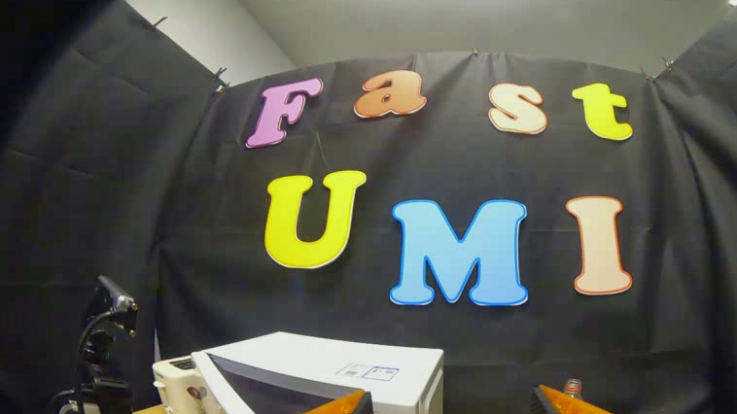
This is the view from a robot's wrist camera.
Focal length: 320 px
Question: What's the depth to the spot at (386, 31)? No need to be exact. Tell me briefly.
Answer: The z-distance from the camera to the spot at (386, 31) is 83 inches.

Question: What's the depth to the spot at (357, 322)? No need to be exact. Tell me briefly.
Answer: The z-distance from the camera to the spot at (357, 322) is 30 inches.

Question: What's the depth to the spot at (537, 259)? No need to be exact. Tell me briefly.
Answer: The z-distance from the camera to the spot at (537, 259) is 27 inches.

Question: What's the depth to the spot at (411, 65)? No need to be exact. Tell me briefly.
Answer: The z-distance from the camera to the spot at (411, 65) is 41 inches.

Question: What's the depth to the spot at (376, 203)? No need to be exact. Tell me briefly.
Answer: The z-distance from the camera to the spot at (376, 203) is 34 inches.

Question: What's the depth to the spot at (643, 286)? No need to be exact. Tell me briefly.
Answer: The z-distance from the camera to the spot at (643, 286) is 22 inches.

